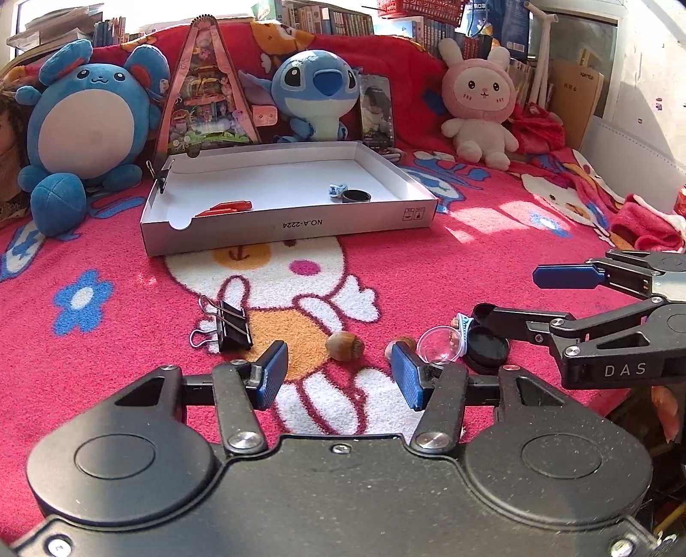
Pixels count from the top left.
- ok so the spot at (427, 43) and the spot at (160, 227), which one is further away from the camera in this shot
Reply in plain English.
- The spot at (427, 43) lies farther out.
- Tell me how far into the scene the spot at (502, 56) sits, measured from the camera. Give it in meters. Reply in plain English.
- About 0.549 m.
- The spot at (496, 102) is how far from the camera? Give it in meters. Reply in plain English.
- Close to 0.544 m.
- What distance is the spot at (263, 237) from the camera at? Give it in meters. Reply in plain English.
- 0.284 m, roughly.
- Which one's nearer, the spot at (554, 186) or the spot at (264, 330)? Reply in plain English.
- The spot at (264, 330), by the look of it.
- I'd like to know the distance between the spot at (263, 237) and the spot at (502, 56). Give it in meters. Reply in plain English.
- 0.695 m or so.
